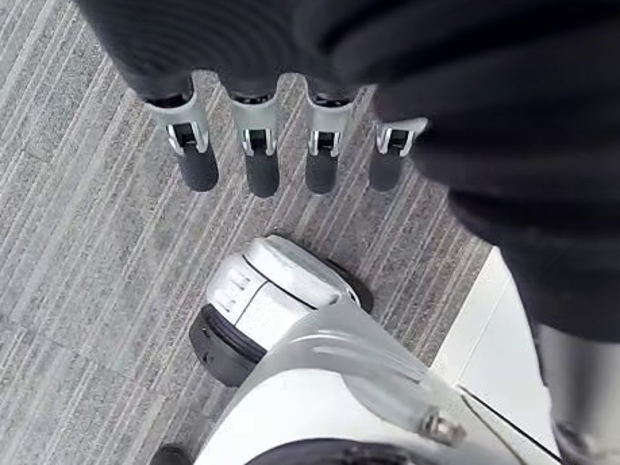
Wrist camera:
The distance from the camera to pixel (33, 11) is 57 cm.
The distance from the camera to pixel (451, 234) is 59 cm.
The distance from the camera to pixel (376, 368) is 13 cm.
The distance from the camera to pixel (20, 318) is 61 cm.
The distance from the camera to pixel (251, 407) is 12 cm.
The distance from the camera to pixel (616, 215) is 6 cm.
